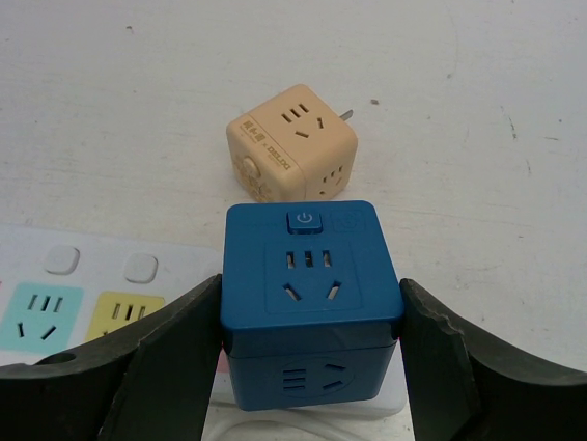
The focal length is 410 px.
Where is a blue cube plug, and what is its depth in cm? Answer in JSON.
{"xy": [312, 304], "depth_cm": 12.8}
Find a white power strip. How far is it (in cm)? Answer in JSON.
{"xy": [47, 266], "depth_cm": 21.0}
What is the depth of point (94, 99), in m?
0.29
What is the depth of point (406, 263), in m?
0.27
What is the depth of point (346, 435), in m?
0.22
